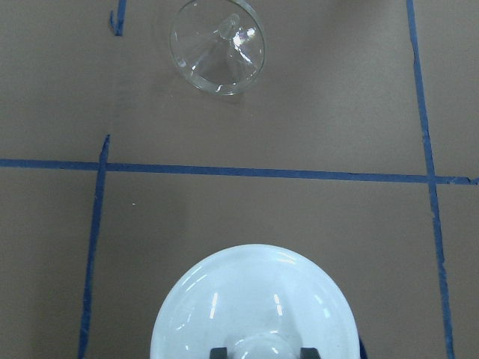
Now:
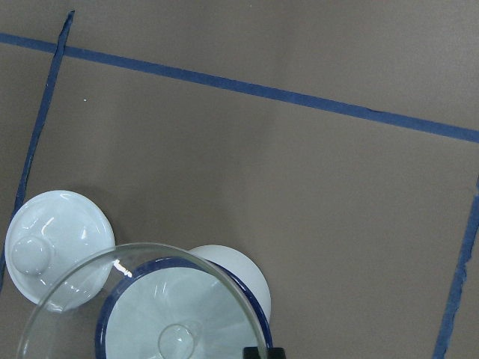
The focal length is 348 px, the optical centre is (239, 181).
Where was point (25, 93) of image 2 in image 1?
[76, 207]
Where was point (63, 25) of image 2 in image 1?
[102, 146]
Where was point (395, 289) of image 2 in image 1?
[404, 296]
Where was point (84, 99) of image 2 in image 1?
[133, 203]
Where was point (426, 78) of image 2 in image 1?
[381, 147]
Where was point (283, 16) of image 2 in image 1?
[276, 119]
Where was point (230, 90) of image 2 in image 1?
[251, 176]
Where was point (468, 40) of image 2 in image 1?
[398, 118]
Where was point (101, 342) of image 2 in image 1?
out of view
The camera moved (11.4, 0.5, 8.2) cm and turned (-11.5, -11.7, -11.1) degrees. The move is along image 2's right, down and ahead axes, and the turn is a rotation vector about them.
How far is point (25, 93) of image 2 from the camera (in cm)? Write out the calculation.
In image 1: (76, 207)
Lens distortion: small
Without the rotation = (76, 207) rotated by (11.5, 11.7, 11.1) degrees = (159, 114)
Parallax in x = 159 - 25 = 134 px
Pixels from centre = 159 - 239 = -80 px
Depth = (focal length * move right - pixels from centre * move ahead) / parallax = (348 * 11.4 - (-80) * 8.2) / 134 = (3967.2 - (-656)) / 134 = 4623.2 / 134 = 34.5 cm
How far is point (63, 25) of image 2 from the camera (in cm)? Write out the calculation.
In image 1: (102, 146)
Lens distortion: small
Without the rotation = (102, 146) rotated by (11.5, 11.7, 11.1) degrees = (190, 58)
Parallax in x = 190 - 63 = 127 px
Pixels from centre = 190 - 239 = -49 px
Depth = (focal length * move right - pixels from centre * move ahead) / parallax = (348 * 11.4 - (-49) * 8.2) / 127 = (3967.2 - (-401.8)) / 127 = 4369 / 127 = 34.4 cm
